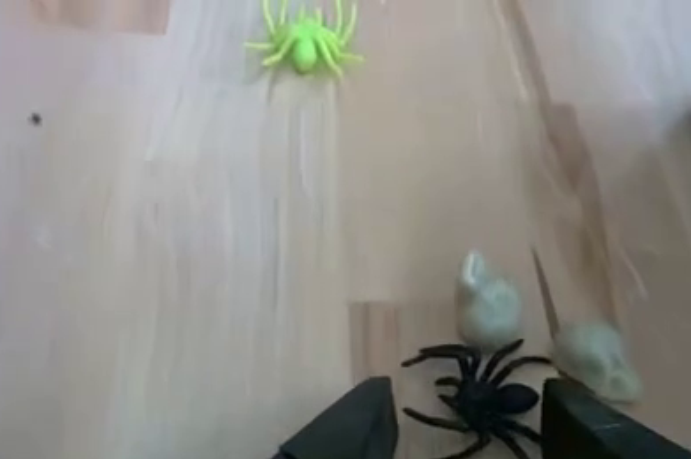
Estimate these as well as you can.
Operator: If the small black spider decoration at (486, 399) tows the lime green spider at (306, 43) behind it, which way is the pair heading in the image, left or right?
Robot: right
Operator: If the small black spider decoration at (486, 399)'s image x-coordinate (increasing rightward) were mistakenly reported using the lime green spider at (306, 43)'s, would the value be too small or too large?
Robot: too small
